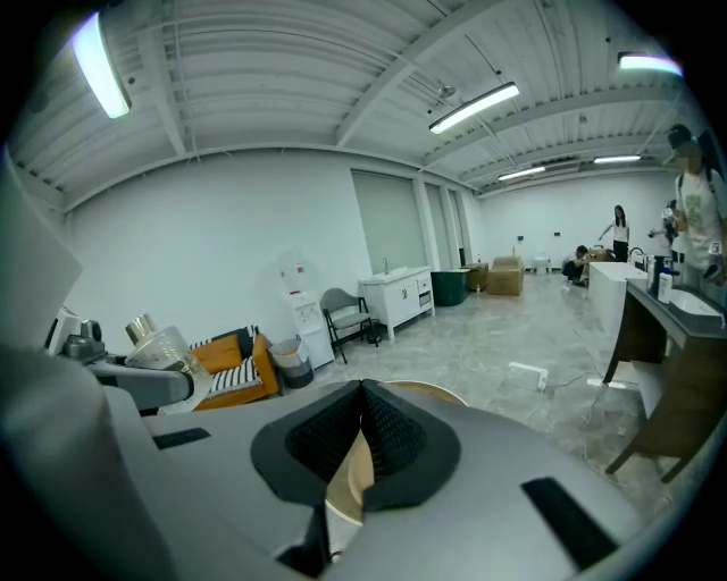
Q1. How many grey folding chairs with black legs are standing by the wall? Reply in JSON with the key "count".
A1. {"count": 1}

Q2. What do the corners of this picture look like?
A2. Black, from the fisheye lens

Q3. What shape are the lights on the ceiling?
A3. They are long, narrow rectangular bars.

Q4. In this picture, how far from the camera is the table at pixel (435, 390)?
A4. It's 0.66 m away.

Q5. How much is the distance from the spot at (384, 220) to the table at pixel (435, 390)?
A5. About 2.74 m apart.

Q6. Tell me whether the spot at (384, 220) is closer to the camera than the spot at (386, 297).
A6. no

